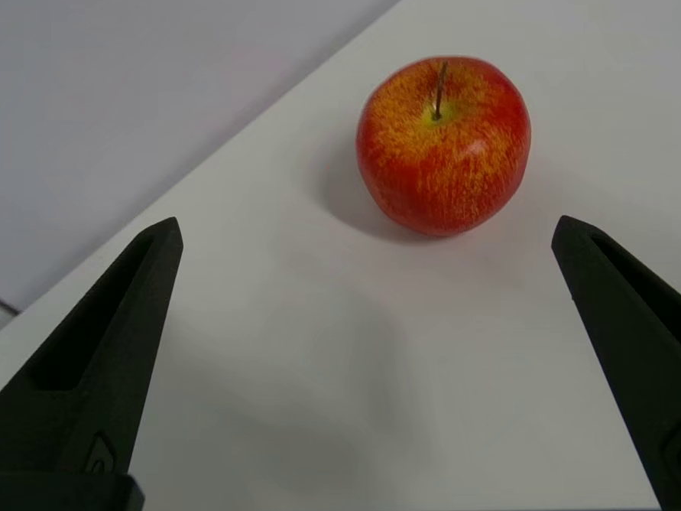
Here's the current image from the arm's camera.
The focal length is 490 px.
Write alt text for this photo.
A red apple on a white surface, seen between two dark gripper fingers.
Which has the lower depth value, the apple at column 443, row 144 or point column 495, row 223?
the apple at column 443, row 144
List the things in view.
An apple, a white surface and two dark gripper fingers.
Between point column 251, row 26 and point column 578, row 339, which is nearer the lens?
point column 578, row 339
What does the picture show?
A red and yellow apple sits on a plain white surface, with the two dark jaws of a gripper at the left and right edges.
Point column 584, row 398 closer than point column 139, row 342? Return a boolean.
false
